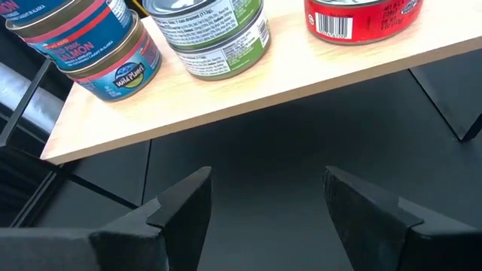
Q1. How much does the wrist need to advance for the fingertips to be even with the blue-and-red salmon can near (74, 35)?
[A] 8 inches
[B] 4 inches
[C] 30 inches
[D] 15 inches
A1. B

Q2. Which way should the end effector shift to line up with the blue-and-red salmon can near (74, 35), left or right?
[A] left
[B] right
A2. A

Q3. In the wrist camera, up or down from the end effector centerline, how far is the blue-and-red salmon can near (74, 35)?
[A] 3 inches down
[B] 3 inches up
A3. B

